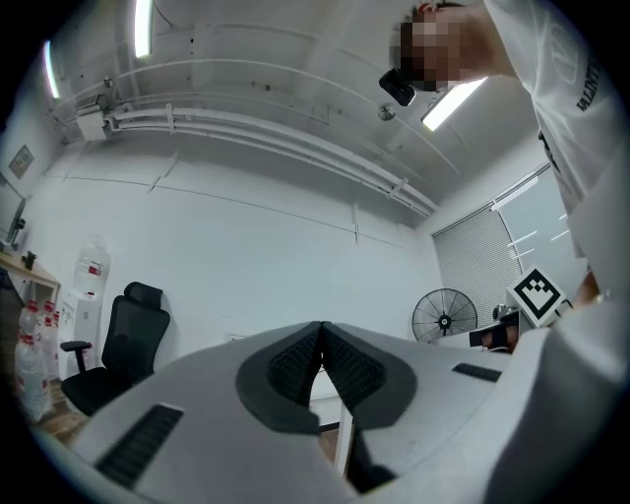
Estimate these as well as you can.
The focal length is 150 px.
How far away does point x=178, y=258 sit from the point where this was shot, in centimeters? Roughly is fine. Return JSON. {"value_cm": 99}
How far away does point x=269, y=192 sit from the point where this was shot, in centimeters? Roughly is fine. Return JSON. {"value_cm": 158}
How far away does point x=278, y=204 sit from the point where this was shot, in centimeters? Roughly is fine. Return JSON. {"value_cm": 156}
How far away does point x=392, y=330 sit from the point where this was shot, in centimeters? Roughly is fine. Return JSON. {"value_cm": 148}
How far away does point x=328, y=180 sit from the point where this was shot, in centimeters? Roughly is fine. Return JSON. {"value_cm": 203}
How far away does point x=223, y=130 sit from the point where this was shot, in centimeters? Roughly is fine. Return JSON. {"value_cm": 115}
